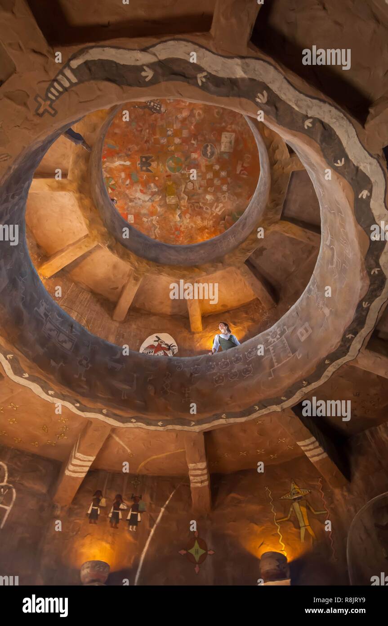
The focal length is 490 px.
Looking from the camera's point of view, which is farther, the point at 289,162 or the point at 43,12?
the point at 289,162

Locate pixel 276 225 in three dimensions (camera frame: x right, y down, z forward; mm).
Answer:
(1824, -1928, 10859)

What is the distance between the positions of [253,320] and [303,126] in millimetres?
7820

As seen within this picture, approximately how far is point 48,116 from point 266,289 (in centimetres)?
814

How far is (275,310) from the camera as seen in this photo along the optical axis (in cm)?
1251

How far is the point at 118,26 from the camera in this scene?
4.66 meters

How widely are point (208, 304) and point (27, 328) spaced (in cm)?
660

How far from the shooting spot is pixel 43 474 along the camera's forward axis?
8.91m

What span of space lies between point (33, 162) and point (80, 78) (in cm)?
162

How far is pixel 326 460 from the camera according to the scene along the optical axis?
825cm

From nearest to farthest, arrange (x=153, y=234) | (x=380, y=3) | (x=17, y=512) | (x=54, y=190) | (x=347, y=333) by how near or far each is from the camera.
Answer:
(x=380, y=3), (x=347, y=333), (x=17, y=512), (x=54, y=190), (x=153, y=234)

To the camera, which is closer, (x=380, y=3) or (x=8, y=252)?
(x=380, y=3)

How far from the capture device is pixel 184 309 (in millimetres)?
13453

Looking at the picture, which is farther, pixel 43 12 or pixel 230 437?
pixel 230 437

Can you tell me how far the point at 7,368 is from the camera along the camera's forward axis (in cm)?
720

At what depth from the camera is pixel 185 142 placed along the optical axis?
1484cm

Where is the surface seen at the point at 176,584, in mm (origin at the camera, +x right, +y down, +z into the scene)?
(-284, 4389, 7969)

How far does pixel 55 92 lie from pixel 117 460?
647cm

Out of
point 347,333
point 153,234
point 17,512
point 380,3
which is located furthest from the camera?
point 153,234

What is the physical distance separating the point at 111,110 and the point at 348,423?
7139 millimetres

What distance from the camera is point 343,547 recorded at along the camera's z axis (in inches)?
311

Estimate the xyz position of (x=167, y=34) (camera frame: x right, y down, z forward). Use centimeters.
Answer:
(-24, -260, 461)

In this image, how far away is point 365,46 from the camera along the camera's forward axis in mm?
4703
